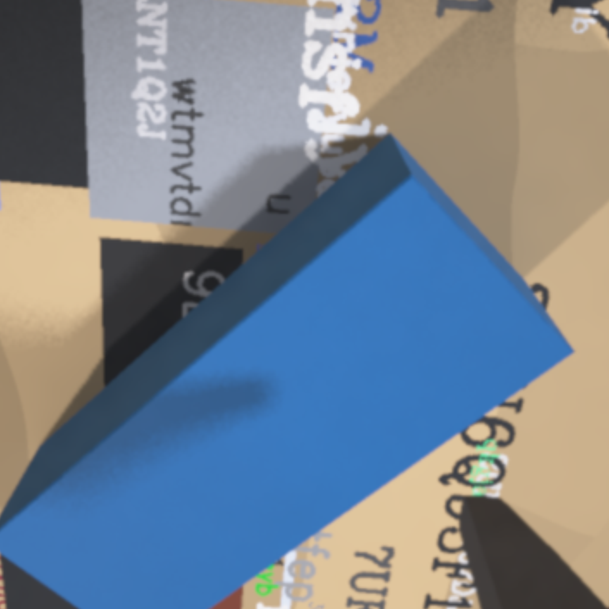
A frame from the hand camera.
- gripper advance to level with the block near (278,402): 3cm
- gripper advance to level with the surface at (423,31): 6cm
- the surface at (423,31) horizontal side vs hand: Right
